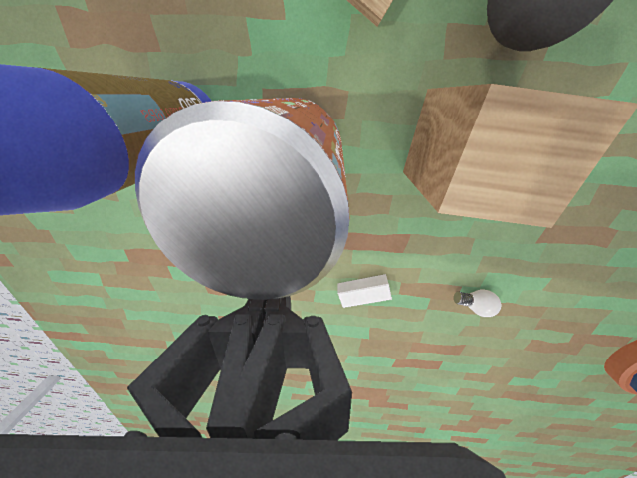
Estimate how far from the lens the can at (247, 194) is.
The picture puts the can at (247, 194) at a depth of 2.6 inches.
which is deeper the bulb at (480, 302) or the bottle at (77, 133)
Of the bulb at (480, 302) and the bottle at (77, 133), the more remote from the camera is the bulb.
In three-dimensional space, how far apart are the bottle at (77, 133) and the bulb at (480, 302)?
From the bottle at (77, 133) to the bulb at (480, 302) it is 10.9 inches.
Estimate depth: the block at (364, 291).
The block at (364, 291) is at a depth of 8.7 inches.
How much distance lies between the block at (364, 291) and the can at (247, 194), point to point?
The distance of the block at (364, 291) from the can at (247, 194) is about 7.0 inches.
